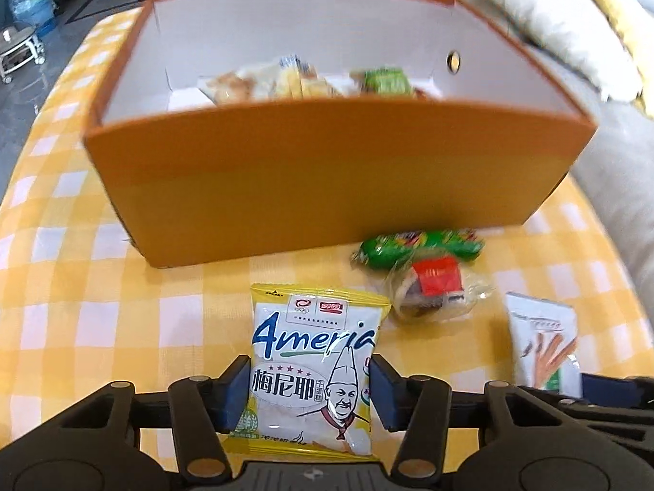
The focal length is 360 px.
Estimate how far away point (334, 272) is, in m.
0.23
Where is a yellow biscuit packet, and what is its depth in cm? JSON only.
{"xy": [315, 341], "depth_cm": 14.5}
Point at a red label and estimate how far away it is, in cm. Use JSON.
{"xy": [432, 290], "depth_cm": 17.5}
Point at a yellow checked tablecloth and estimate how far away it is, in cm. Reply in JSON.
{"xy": [70, 294], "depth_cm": 20.0}
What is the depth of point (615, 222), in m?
0.37
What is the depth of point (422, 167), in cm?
18.0
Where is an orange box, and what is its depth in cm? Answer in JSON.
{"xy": [311, 187], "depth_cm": 17.8}
